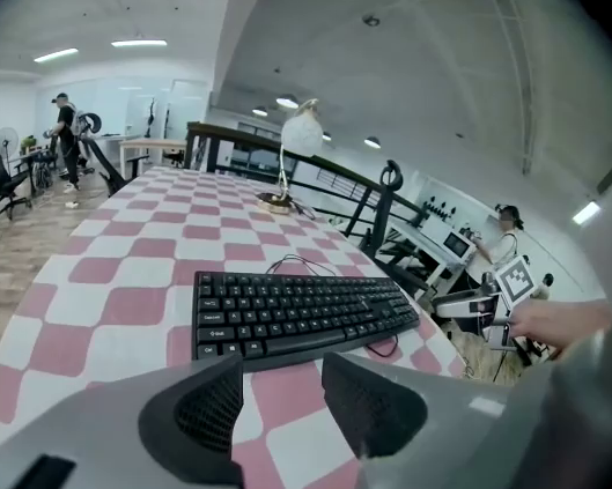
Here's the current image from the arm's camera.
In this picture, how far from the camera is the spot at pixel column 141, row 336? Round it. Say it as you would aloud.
Thirteen centimetres
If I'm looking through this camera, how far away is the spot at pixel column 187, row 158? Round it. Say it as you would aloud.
Ninety-two centimetres
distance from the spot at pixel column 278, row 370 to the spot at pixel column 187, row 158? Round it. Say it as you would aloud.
One hundred twenty-four centimetres
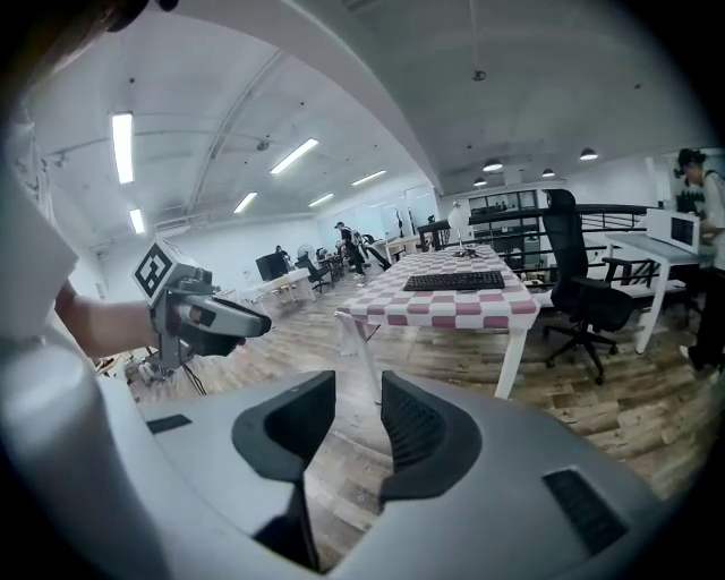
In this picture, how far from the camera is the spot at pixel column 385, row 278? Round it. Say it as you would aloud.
One hundred fourteen centimetres
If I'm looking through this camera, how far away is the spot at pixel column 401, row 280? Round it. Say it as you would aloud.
One hundred one centimetres
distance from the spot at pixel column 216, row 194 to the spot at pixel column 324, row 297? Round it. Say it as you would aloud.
Four hundred sixty centimetres
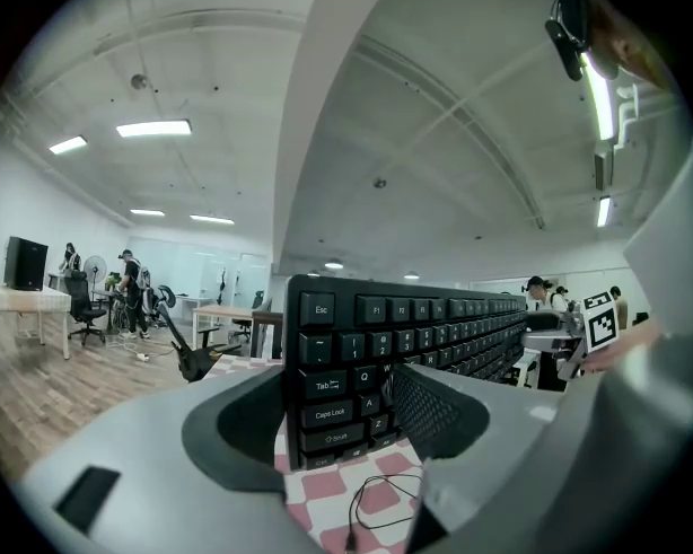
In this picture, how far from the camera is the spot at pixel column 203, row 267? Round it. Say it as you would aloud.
Four hundred forty-four centimetres
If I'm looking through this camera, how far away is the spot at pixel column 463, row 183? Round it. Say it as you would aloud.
Two hundred seventy-one centimetres
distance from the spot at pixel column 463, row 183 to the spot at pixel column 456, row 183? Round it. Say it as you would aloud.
Fourteen centimetres
